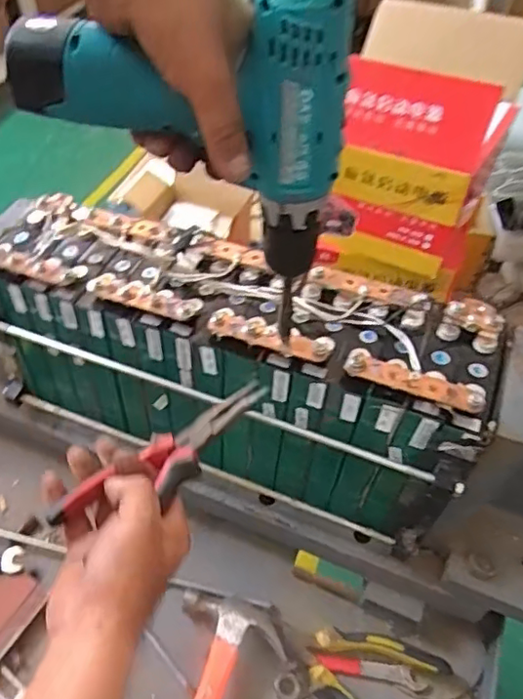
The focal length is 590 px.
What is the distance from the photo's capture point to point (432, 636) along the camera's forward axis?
25.66 inches

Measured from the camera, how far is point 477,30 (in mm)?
1340

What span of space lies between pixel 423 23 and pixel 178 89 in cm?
121.9

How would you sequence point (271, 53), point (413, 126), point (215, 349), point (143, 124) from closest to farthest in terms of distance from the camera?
1. point (271, 53)
2. point (143, 124)
3. point (215, 349)
4. point (413, 126)

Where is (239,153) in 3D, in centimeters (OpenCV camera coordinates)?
(-1.5, -11.6, 35.9)

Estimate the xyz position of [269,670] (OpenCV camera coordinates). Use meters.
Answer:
(0.007, 0.339, 0.613)

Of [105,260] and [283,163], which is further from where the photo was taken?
[105,260]

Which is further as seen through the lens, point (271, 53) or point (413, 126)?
point (413, 126)

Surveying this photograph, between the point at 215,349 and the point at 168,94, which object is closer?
the point at 168,94

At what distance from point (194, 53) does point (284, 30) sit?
0.048 meters

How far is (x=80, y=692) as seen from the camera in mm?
301

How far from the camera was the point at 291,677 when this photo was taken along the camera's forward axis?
24.00 inches

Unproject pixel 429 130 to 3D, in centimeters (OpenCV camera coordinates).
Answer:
(29.5, -39.3, 114.2)

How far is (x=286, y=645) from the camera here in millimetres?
631

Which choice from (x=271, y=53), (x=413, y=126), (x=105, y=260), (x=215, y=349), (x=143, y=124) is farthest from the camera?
(x=413, y=126)

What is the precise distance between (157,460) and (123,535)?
0.085m

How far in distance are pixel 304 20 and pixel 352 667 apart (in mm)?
593

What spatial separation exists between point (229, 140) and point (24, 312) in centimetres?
34.1

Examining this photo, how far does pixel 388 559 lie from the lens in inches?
24.66

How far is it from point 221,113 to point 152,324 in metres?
0.243

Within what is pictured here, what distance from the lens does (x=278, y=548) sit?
0.707 m

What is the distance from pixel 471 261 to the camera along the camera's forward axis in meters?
1.766

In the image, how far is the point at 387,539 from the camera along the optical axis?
60.9cm
